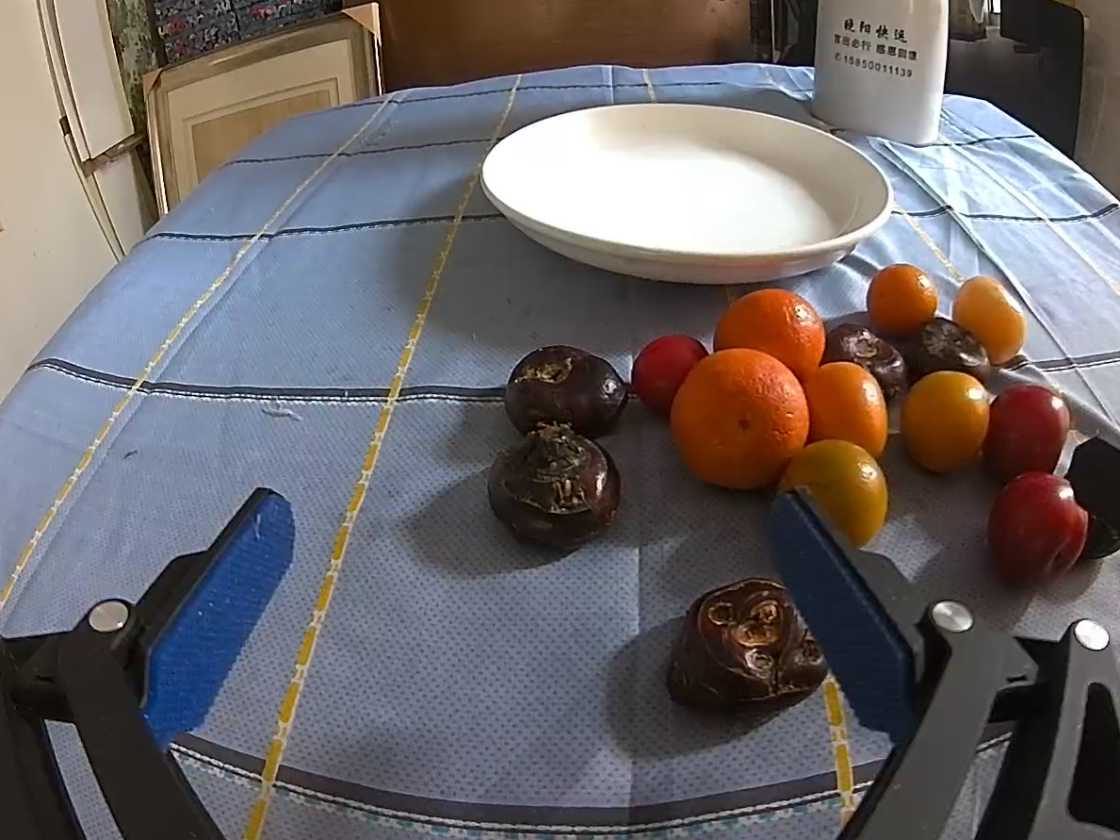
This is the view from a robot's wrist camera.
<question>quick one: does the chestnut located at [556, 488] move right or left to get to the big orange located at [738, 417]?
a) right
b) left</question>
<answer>a</answer>
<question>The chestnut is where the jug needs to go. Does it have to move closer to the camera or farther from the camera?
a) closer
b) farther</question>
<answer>a</answer>
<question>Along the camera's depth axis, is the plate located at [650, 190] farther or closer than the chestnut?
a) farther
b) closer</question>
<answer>a</answer>
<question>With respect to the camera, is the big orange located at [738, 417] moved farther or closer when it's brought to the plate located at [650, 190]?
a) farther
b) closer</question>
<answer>a</answer>
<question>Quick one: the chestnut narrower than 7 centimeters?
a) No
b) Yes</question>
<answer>b</answer>
